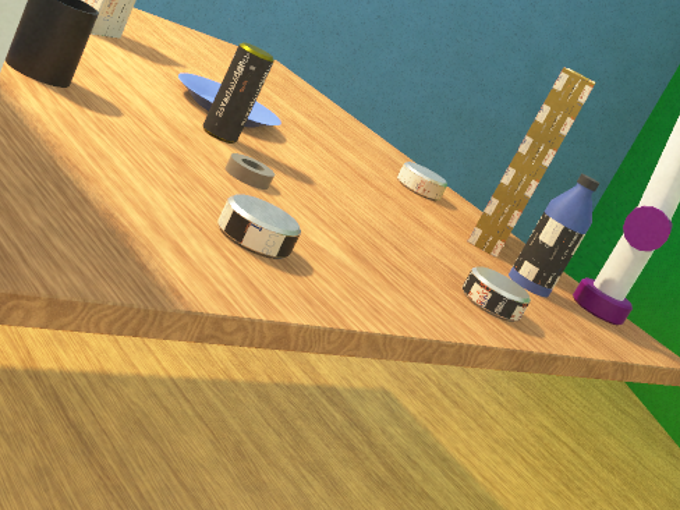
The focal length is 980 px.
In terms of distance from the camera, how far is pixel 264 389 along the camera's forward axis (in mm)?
2777

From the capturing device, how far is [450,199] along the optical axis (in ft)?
5.780

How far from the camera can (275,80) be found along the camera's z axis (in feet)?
6.695

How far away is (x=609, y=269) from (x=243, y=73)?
62.0cm

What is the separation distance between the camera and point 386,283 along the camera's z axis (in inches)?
44.57

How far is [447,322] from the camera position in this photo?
1107 mm

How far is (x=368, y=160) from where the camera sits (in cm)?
173.2

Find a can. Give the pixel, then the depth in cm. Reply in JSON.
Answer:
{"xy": [422, 181], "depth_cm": 165.5}

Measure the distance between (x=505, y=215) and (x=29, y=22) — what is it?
732mm

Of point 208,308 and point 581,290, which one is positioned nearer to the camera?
point 208,308

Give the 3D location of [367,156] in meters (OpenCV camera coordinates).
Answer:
(0.049, -0.177, 1.761)

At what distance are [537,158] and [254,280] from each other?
671 millimetres

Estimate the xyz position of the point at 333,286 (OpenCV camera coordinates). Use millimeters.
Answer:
(-7, 33, 1037)

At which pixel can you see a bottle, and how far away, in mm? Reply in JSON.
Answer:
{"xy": [555, 238], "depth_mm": 1394}

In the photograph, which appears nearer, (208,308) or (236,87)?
(208,308)

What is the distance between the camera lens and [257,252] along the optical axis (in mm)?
1012

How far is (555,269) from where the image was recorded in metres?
1.409

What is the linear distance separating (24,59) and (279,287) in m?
0.493
